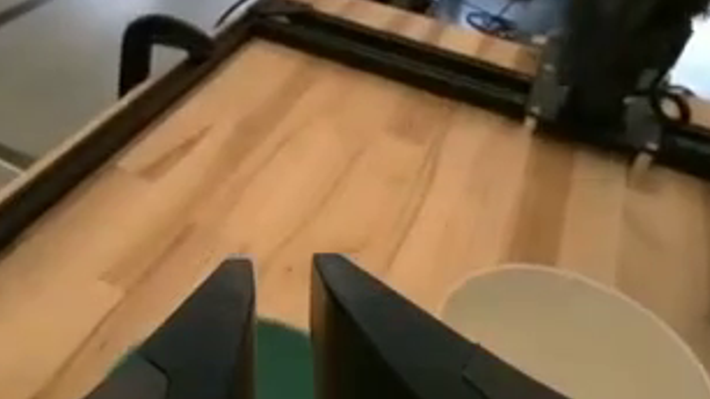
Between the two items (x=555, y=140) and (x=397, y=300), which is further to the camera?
(x=555, y=140)

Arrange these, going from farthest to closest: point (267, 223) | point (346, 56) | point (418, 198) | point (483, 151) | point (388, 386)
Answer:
point (346, 56)
point (483, 151)
point (418, 198)
point (267, 223)
point (388, 386)

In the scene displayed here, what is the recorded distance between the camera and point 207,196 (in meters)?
0.599

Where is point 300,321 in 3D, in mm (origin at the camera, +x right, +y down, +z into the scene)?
(-39, 82, 516)

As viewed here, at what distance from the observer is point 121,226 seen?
0.548 meters

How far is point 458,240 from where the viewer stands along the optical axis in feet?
2.056

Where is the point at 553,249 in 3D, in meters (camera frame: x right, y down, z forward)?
(0.154, 0.039, 0.647)

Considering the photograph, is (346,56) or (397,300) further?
(346,56)

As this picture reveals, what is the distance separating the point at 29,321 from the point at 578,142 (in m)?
0.561

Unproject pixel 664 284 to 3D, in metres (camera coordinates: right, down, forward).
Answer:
(0.235, 0.064, 0.643)

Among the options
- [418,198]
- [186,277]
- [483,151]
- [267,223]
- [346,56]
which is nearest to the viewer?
[186,277]

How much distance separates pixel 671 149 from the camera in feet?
2.608

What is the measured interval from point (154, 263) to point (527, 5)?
2.618m

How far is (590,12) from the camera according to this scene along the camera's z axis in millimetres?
444

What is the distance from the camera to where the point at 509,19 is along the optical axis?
277.6 cm

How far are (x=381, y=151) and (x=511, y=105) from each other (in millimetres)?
176

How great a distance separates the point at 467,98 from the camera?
813mm

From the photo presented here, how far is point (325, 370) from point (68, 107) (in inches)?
80.46

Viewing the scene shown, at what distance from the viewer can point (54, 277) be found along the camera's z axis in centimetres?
49.2

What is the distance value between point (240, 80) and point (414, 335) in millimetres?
700

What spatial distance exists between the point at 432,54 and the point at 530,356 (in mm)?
431

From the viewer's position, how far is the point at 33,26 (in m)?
2.280

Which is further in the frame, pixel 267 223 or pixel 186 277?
pixel 267 223
